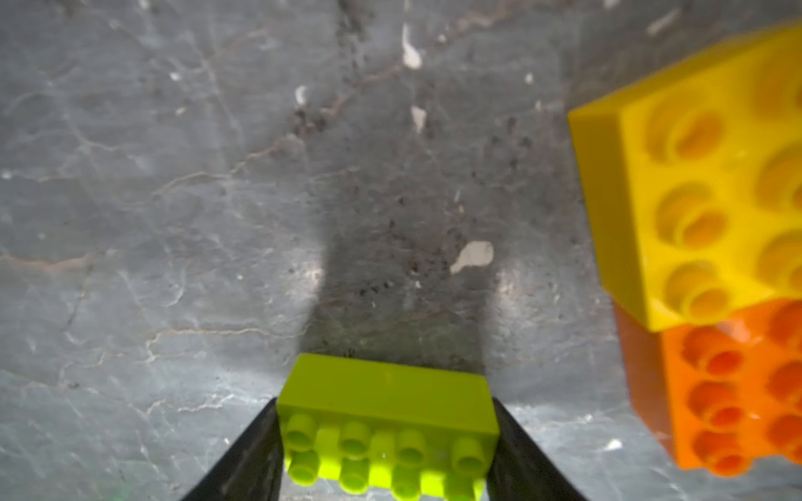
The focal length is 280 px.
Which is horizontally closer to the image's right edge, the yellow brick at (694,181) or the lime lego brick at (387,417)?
The yellow brick
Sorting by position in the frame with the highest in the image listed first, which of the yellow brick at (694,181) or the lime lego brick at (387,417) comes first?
The yellow brick
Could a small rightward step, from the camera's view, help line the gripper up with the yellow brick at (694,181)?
Yes
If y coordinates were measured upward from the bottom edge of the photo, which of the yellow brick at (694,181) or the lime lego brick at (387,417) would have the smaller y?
The lime lego brick
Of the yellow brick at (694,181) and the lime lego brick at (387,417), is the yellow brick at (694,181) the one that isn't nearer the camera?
No
